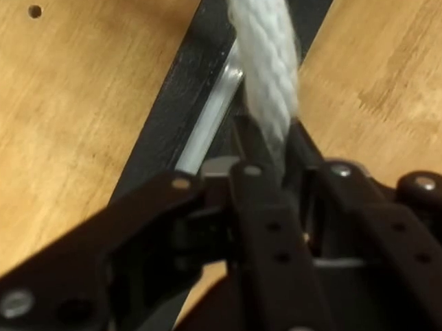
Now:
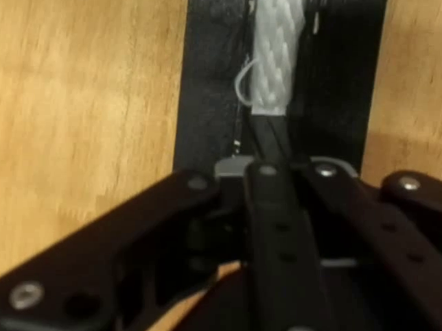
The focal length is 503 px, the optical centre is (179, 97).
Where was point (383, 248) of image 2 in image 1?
on the gripper
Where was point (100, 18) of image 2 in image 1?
[21, 215]
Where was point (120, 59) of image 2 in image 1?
[26, 244]
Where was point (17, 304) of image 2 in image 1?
on the gripper
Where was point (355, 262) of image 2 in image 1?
on the gripper
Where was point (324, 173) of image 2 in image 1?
on the gripper
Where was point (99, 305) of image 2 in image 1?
on the gripper
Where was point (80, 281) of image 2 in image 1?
on the gripper
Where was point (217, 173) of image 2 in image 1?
on the gripper
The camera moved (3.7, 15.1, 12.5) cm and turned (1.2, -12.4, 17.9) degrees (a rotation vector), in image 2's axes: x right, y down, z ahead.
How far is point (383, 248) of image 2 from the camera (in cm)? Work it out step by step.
Match in image 1: it moves with the camera, so can't triangulate
Estimated depth: about 9.1 cm
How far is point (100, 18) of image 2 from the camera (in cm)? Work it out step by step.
Match in image 1: (21, 215)
Lens distortion: small
Corrected for the turn = (21, 215) rotated by (-1.2, 12.4, -17.9) degrees = (176, 247)
Disparity in y = 247 - 18 = 229 px
Pixels from centre = 247 - 97 = 150 px
Depth = (focal length * move down - pixels from centre * move ahead) / disparity = (503 * 15.1 - 150 * 12.5) / 229 = (7595.3 - 1875) / 229 = 5720.3 / 229 = 25.0 cm
